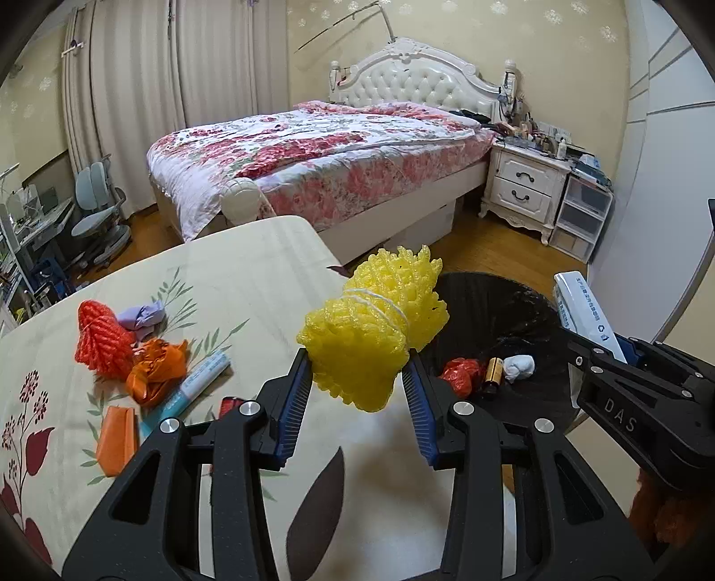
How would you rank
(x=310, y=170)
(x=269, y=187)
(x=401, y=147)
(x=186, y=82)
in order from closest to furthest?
1. (x=269, y=187)
2. (x=310, y=170)
3. (x=401, y=147)
4. (x=186, y=82)

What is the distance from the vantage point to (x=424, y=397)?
8.1 centimetres

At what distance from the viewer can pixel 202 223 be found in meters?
0.533

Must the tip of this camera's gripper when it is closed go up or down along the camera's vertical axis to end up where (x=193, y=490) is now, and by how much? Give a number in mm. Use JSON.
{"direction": "down", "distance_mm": 21}

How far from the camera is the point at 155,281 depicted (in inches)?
10.46

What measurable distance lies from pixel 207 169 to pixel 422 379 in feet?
2.452

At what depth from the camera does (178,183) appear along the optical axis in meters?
0.688

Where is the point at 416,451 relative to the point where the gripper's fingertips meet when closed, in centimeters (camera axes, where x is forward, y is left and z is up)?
(1.4, -3.6, -6.4)

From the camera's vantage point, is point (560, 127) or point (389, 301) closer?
point (389, 301)

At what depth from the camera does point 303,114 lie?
1.920 metres

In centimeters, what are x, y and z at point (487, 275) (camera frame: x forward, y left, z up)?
(37.4, -19.0, 1.9)

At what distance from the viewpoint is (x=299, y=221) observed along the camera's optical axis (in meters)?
0.365

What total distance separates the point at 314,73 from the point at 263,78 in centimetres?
60.3

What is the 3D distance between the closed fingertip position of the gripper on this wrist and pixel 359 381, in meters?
0.025

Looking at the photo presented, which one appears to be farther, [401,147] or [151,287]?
[401,147]

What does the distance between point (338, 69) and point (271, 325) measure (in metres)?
3.109

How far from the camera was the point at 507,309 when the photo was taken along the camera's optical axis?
0.371 m

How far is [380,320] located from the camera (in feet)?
0.326

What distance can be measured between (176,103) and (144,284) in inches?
106.62

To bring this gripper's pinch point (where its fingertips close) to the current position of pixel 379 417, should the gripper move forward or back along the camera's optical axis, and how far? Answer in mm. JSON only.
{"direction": "forward", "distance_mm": 32}

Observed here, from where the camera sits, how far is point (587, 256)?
1.326m

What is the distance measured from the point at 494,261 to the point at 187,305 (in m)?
1.461

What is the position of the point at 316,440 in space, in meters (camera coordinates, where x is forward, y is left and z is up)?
(0.148, 0.026, -0.092)

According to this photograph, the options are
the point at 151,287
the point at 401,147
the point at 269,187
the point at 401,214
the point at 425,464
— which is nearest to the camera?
the point at 425,464

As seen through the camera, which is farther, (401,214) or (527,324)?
(401,214)

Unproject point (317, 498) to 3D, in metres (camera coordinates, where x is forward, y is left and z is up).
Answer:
(0.120, 0.023, -0.117)

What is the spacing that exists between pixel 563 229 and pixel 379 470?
6.162ft
